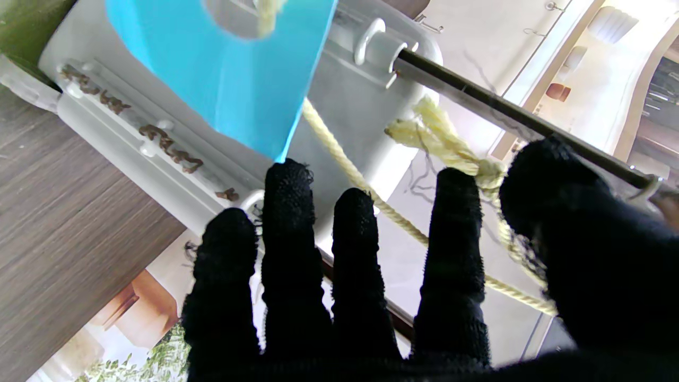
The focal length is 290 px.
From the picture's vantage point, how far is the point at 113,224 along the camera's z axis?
427 millimetres

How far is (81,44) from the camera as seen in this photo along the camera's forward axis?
0.210 meters

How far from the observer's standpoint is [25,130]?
0.267 meters

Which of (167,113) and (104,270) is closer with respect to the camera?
(167,113)

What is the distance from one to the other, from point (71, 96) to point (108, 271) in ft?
1.243

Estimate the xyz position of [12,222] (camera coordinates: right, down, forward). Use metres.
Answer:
(-0.350, 0.028, 0.306)

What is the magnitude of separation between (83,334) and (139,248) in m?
0.161

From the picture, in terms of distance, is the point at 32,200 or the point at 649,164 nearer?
the point at 32,200

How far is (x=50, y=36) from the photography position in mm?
236

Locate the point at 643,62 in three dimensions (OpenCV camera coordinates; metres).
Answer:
(0.642, -0.279, 0.593)

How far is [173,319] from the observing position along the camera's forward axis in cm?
48.0

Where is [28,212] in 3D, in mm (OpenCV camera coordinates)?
(-341, 18, 315)

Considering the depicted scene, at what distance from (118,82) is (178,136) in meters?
0.066

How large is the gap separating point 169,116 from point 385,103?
0.460 feet

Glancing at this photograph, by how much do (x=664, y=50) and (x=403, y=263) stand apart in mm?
752

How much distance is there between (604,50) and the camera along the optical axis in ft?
1.979

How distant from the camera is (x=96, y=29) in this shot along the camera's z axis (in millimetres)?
209

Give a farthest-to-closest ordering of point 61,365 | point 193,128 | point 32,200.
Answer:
point 61,365
point 32,200
point 193,128

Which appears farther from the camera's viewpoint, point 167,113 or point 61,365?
point 61,365

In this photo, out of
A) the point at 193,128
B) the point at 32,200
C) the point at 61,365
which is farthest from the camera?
the point at 61,365

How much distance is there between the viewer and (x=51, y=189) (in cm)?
32.2

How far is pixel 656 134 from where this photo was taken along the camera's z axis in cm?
53.5

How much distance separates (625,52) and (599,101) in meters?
0.162
